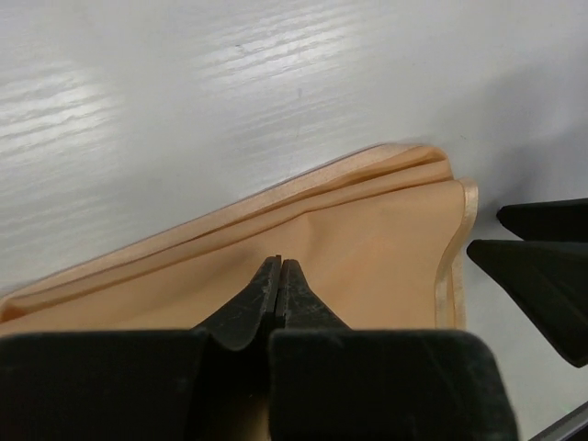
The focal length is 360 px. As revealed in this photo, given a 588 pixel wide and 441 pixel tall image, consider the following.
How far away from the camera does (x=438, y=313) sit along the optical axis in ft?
0.813

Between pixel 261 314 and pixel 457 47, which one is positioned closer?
pixel 261 314

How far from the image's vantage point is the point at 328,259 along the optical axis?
0.190 metres

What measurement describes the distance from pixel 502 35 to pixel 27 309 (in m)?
0.273

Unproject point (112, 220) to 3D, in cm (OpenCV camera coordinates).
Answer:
(-7.9, -0.2, 15.4)

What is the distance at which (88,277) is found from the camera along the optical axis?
156 millimetres

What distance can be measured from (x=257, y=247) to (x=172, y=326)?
57 mm

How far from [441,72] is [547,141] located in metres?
0.105

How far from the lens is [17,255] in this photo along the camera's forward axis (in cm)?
14.5

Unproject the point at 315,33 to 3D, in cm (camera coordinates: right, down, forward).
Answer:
(0.8, -8.6, 16.0)

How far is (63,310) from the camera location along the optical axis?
157mm

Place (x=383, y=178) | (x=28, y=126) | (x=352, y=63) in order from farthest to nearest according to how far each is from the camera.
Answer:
(x=383, y=178) → (x=352, y=63) → (x=28, y=126)

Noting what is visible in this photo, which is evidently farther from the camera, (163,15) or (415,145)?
(415,145)

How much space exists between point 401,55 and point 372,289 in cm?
12.7

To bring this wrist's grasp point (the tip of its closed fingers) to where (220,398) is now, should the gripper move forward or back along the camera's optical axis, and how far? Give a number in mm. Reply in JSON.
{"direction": "back", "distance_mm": 103}

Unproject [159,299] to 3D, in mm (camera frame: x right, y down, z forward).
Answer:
(-65, 35, 169)

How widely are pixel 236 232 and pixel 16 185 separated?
9.0cm

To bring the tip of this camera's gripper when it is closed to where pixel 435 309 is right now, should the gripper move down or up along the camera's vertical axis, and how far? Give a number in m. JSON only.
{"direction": "down", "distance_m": 0.041}

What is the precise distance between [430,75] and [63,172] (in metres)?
0.180

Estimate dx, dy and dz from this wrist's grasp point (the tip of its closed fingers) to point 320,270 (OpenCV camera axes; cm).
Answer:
(1.8, 0.8, 4.1)

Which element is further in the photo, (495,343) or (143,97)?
(495,343)

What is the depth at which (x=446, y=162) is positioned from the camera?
0.668 ft

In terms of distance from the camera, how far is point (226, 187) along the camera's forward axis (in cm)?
16.8

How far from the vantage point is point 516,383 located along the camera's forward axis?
1.081 feet

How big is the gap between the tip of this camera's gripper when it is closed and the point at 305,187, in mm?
50

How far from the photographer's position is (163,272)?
166mm

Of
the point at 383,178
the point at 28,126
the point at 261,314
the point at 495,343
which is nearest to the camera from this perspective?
the point at 261,314
